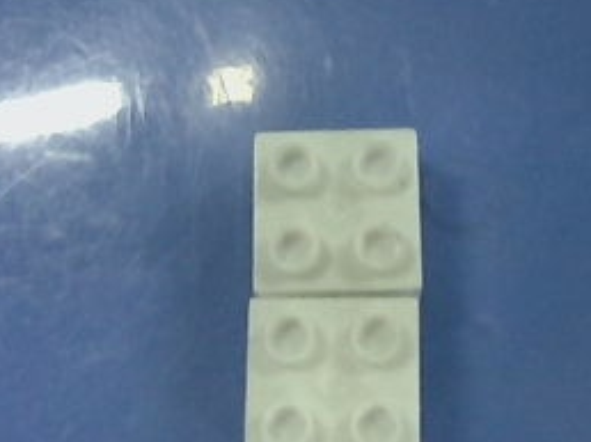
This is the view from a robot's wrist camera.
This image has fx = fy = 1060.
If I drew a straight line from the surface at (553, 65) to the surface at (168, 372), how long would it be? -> 4.1 inches
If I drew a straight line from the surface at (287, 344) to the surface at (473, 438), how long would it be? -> 1.7 inches
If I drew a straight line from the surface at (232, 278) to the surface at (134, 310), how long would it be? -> 0.8 inches
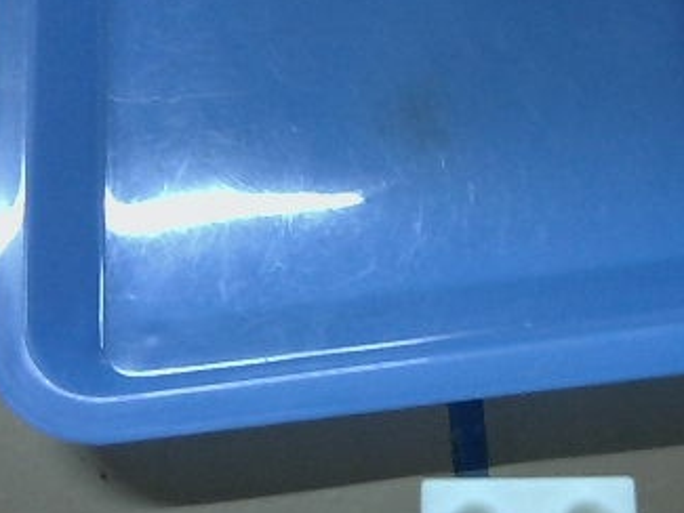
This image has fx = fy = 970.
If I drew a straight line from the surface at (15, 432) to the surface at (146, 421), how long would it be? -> 2.4 inches
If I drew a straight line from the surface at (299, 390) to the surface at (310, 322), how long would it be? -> 1.6 inches
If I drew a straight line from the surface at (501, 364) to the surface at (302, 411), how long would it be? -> 2.2 inches
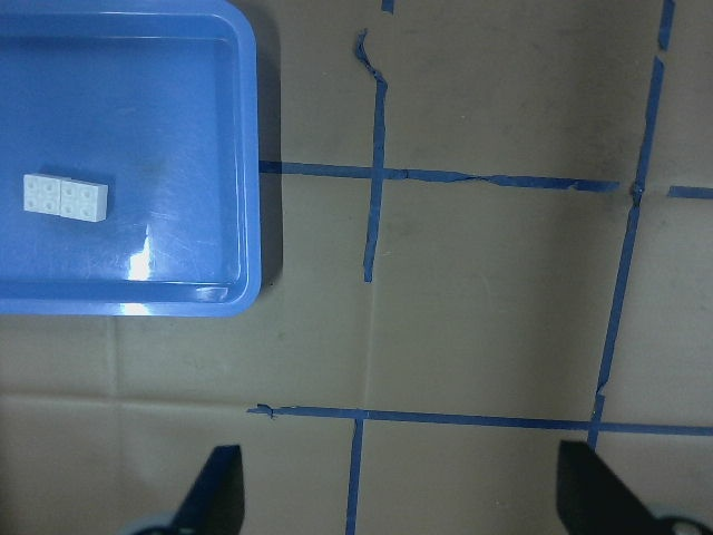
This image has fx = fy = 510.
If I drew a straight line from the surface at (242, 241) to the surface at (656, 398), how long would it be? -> 17.2 inches
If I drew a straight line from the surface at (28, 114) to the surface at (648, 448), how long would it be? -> 26.8 inches
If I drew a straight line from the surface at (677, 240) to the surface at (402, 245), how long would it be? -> 10.2 inches
